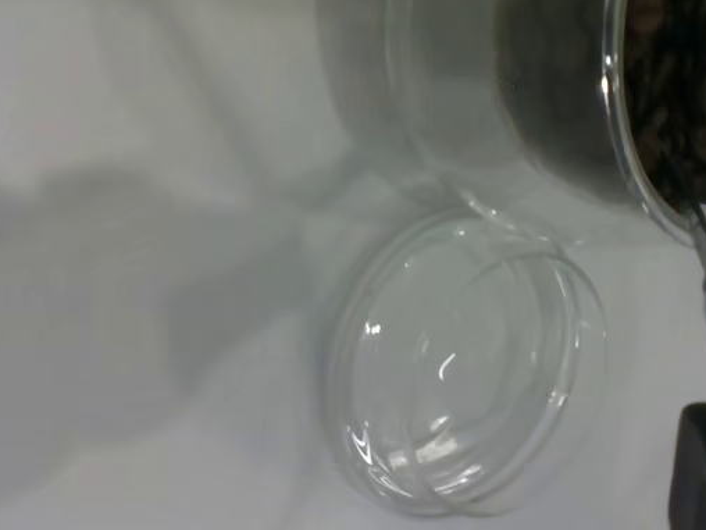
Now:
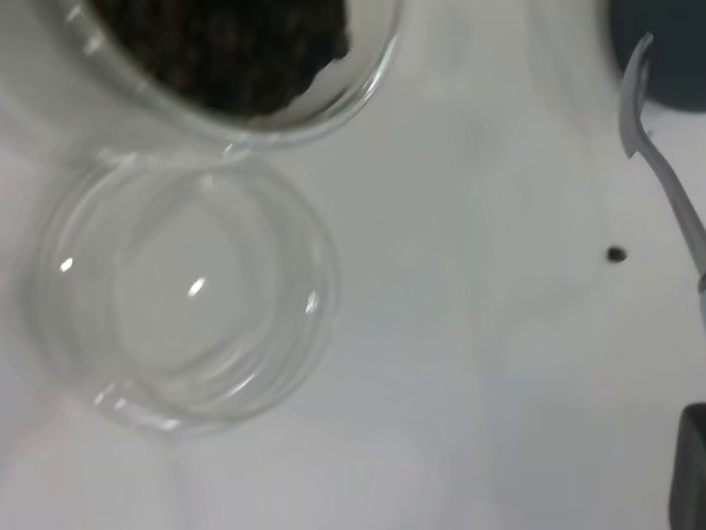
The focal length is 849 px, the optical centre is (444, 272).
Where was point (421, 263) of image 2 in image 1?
[644, 397]
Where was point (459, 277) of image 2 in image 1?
[670, 422]
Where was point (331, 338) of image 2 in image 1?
[548, 447]
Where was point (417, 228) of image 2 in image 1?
[652, 361]
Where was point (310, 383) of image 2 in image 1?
[517, 487]
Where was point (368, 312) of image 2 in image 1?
[587, 431]
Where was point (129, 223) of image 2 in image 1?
[433, 276]
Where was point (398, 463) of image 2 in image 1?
out of view
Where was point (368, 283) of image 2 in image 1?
[596, 402]
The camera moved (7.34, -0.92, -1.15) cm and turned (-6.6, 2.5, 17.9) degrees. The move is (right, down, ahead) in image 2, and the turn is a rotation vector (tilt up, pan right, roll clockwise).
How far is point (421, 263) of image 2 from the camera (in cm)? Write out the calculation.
Match in image 1: (644, 397)
Lens distortion: small
With the camera's turn undone = (644, 397) rotated by (6.6, -2.5, -17.9) degrees = (618, 239)
Shift in x = 618 - 421 = 197 px
Pixels from centre = 618 - 444 = 174 px
Depth = (focal length × move right - pixels from centre × move ahead) / shift = (849 × 7.34 - 174 × (-1.15)) / 197 = (6231.66 - (-200.1)) / 197 = 6431.76 / 197 = 32.6 cm
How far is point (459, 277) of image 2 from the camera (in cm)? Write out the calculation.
Match in image 1: (670, 422)
Lens distortion: small
With the camera's turn undone = (670, 422) rotated by (6.6, -2.5, -17.9) degrees = (649, 254)
Shift in x = 649 - 459 = 190 px
Pixels from centre = 649 - 444 = 205 px
Depth = (focal length × move right - pixels from centre × move ahead) / shift = (849 × 7.34 - 205 × (-1.15)) / 190 = (6231.66 - (-235.75)) / 190 = 6467.41 / 190 = 34.0 cm
